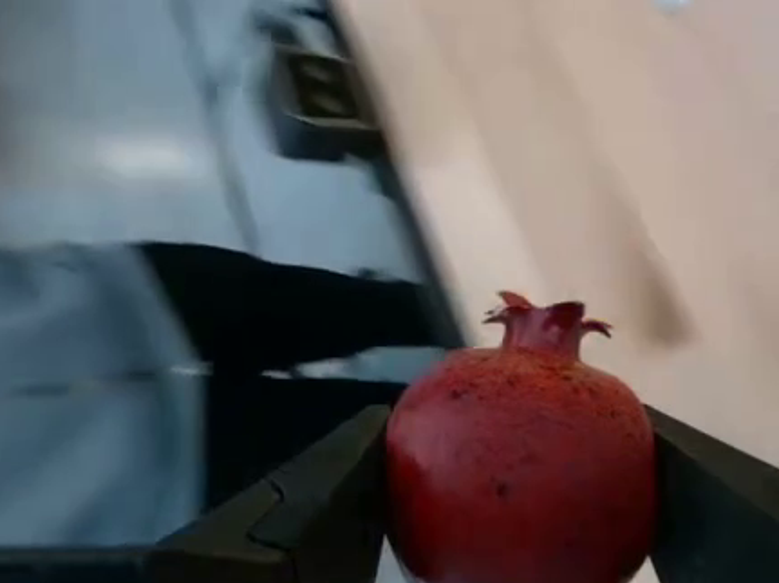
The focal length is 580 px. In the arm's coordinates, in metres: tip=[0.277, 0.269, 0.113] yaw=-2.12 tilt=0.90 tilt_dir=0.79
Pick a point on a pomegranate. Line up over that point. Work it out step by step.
Pomegranate: pixel (521, 473)
Where the gripper would land: (756, 350)
Offset right in the image ≈ 0.022 m, after correcting for the viewing angle (in raw pixels, the point is left of the landing spot)
Offset up in the image ≈ 0.003 m
Image right, in the arm's axes = (cos(yaw), sin(yaw)) = (cos(-2.12), sin(-2.12)) = (-0.522, -0.853)
Image up, in the arm's axes = (-sin(yaw), cos(yaw)) = (0.853, -0.522)
Move = offset right * image right + offset up * image up = 0.022 * (-0.522, -0.853) + 0.003 * (0.853, -0.522) = (-0.009, -0.020) m
New position = tip + move = (0.277, 0.269) + (-0.009, -0.020) = (0.268, 0.249) m
Length of the move = sqrt((-0.009)^2 + (-0.020)^2) = 0.022 m
Already lined up (within 0.02 m)? 0.022 >= 0.02, so no
